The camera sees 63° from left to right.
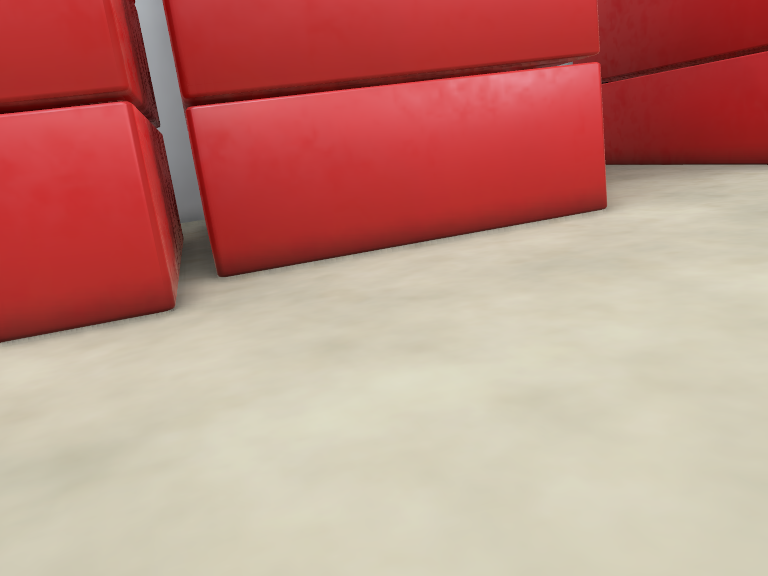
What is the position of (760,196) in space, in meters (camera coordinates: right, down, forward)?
(0.544, -0.132, 0.912)

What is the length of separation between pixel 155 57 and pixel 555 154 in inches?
46.10

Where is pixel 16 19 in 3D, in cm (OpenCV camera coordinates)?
(-34.4, -25.1, 59.1)

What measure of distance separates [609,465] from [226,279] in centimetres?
63.2

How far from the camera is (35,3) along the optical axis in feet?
1.95

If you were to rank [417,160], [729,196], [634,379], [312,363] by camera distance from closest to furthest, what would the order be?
1. [634,379]
2. [312,363]
3. [417,160]
4. [729,196]

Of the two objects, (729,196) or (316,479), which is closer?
(316,479)

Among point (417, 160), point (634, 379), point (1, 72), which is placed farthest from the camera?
point (417, 160)

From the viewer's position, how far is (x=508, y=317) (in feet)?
1.65

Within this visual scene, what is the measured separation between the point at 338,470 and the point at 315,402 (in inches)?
3.47

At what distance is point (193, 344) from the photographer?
543 mm

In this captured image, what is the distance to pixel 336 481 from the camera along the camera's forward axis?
0.953 ft

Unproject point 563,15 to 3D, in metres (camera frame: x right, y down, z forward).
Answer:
(0.256, -0.389, 0.900)

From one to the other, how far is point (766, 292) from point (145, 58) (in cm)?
108.4

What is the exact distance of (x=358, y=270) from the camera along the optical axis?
76.6 centimetres

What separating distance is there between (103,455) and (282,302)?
31.7 centimetres

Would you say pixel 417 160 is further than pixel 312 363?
Yes

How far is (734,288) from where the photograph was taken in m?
0.50

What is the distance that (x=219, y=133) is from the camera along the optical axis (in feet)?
2.62

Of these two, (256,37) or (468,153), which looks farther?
(468,153)

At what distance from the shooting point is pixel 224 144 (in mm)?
801

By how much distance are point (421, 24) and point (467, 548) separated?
2.492 feet

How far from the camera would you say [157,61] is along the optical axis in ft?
5.38
